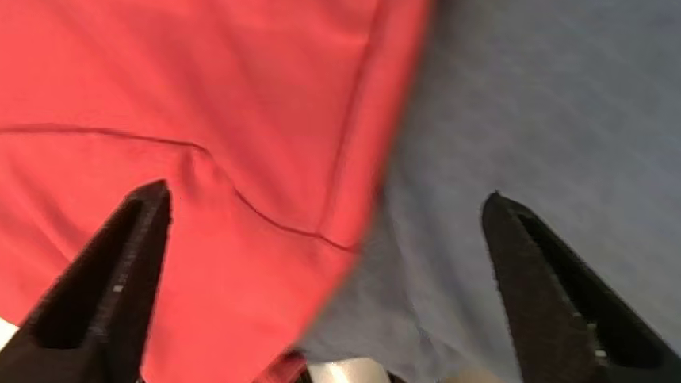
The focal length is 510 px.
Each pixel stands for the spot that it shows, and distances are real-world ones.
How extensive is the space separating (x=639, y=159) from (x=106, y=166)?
153mm

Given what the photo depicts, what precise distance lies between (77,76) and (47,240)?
0.201ft

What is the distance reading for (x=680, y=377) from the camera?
0.263 feet

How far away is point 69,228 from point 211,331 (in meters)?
0.06

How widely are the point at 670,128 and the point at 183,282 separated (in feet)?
0.47

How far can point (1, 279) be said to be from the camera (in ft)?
0.62

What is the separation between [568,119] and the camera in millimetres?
130

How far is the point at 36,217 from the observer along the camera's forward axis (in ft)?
0.56

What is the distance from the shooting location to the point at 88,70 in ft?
0.52

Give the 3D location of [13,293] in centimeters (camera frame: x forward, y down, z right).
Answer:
(19.0, 4.1, -13.1)

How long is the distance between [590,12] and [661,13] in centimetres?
1.3

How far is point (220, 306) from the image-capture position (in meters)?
0.17

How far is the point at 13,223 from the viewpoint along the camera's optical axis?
6.90 inches

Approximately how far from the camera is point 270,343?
0.17 m

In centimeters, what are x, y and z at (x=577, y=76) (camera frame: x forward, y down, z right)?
(12.6, -2.6, 5.4)

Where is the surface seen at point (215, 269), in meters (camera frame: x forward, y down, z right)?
(0.163, 0.025, -0.041)

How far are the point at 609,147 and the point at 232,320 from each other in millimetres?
120

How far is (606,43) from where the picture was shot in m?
0.12
